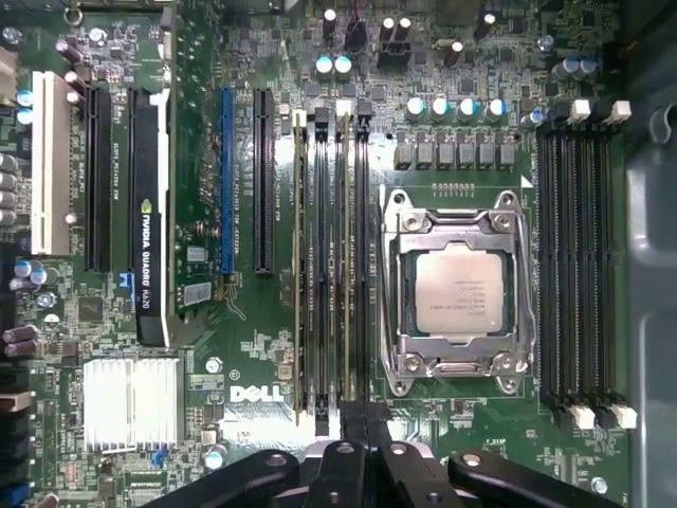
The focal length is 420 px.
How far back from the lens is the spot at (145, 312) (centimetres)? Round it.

Measured from the camera, the spot at (145, 312) is 14 cm away.

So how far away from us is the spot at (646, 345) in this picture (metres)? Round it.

The spot at (646, 345) has a depth from the camera of 0.21 m.

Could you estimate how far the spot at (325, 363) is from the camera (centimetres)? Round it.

The camera is separated from the spot at (325, 363) by 21 cm.

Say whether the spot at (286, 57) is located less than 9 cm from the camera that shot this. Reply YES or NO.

NO

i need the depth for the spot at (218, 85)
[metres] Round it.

From the viewpoint of this photo, the spot at (218, 85) is 0.20 m away.

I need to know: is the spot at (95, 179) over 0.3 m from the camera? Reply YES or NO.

NO

